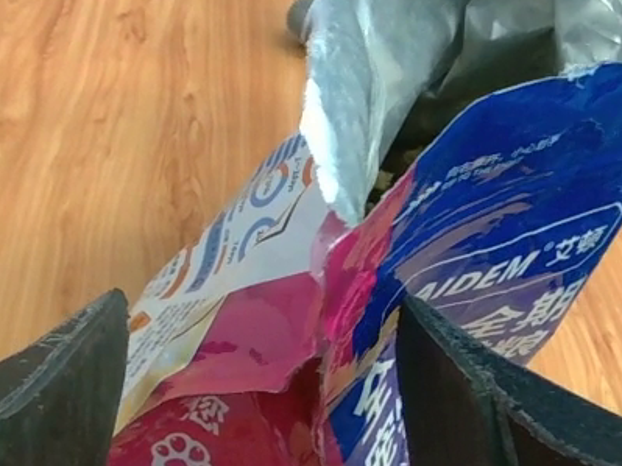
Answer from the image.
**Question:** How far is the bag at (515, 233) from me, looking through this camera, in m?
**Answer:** 0.165 m

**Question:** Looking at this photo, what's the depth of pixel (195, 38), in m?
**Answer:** 0.660 m

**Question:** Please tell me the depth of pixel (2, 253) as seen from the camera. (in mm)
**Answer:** 460 mm

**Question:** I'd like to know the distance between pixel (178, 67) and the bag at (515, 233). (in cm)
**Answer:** 51.4 cm

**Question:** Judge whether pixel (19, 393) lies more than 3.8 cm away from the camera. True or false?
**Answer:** true

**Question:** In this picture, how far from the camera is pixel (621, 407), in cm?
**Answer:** 46.6 cm

